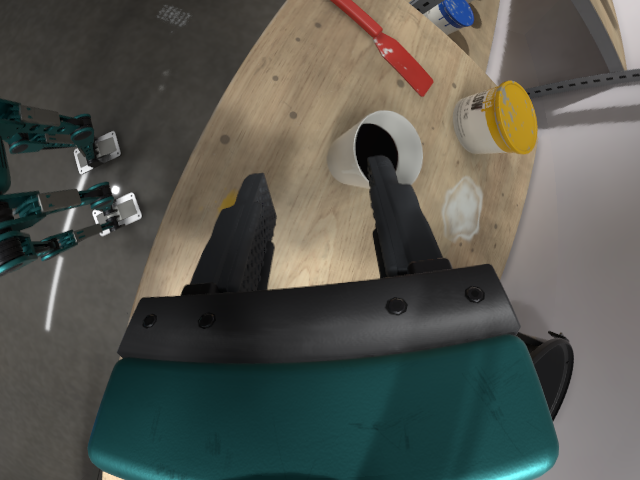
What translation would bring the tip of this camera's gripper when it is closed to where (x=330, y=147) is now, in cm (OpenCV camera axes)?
(1.5, -10.1, 25.3)

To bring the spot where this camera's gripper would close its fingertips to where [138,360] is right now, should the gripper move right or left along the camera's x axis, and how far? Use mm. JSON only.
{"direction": "left", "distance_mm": 43}

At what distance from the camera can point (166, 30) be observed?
100.2cm

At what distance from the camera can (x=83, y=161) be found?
0.942 m

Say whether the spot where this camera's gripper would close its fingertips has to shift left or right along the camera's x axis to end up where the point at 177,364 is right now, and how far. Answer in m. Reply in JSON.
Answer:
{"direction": "left", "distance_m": 0.031}

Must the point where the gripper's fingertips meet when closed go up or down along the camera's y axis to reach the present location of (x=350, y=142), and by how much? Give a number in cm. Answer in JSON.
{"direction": "up", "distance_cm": 8.1}

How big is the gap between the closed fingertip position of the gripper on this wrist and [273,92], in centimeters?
28.8

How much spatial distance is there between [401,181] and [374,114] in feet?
0.295

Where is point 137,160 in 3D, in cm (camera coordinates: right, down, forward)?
(-75.0, -32.7, 106.2)

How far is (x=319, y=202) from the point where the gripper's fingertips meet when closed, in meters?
0.267

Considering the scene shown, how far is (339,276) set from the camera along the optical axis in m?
0.444

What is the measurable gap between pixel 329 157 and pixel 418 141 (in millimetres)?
122

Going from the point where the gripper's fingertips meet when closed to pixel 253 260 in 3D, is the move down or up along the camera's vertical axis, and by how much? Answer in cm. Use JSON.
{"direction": "down", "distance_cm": 3.4}

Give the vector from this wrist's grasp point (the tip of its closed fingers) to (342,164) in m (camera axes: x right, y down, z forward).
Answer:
(0.027, -0.065, 0.206)

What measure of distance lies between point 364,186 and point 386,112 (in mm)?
93

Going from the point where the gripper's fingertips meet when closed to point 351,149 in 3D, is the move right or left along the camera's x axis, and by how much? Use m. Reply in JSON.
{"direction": "right", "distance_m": 0.035}

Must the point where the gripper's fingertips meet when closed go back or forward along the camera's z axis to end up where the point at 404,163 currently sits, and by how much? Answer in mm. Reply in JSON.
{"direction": "forward", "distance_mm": 221}

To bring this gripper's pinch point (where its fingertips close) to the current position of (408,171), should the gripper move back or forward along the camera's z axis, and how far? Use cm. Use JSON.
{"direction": "forward", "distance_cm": 21.1}

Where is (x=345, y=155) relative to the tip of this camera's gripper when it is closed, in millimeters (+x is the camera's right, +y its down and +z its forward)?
(30, -71, 188)

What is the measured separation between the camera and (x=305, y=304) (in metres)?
0.066
